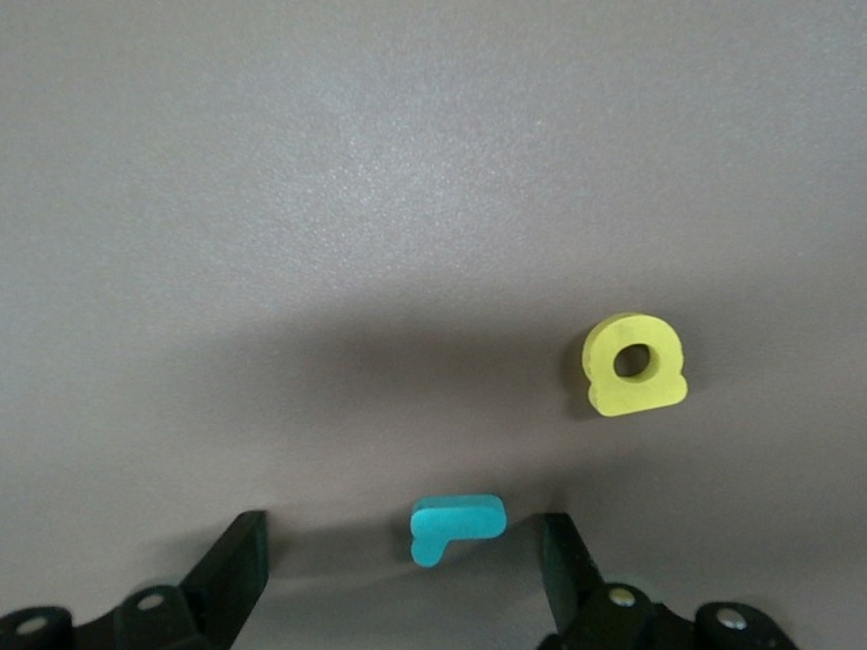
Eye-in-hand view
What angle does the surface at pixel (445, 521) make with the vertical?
87°
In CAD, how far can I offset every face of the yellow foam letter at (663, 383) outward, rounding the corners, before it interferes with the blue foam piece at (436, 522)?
35 millimeters
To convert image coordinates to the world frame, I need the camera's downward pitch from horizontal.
84°
